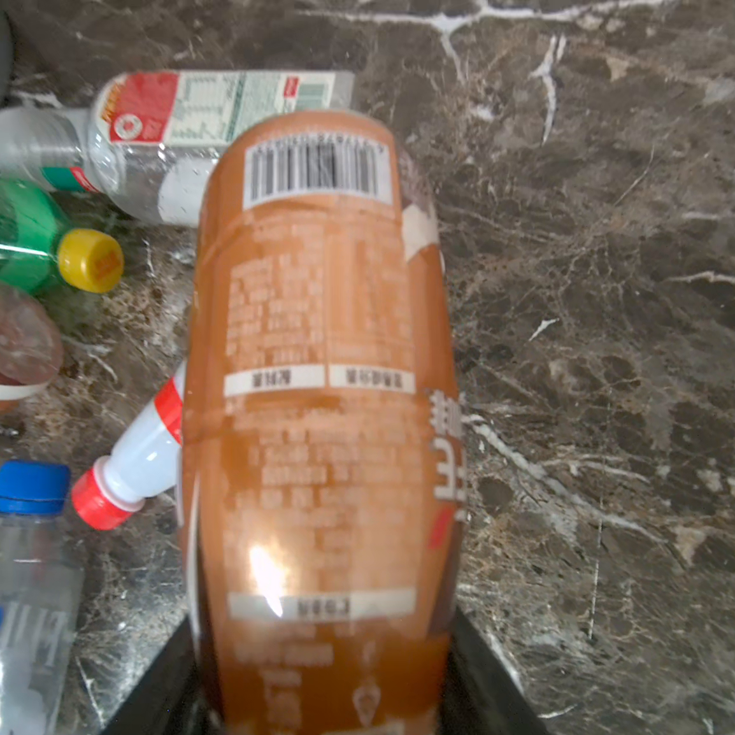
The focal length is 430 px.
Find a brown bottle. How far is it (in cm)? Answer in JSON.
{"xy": [318, 395], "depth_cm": 6.7}
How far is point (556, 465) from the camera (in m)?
0.208
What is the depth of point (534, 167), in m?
0.242
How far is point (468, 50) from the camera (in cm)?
26.5
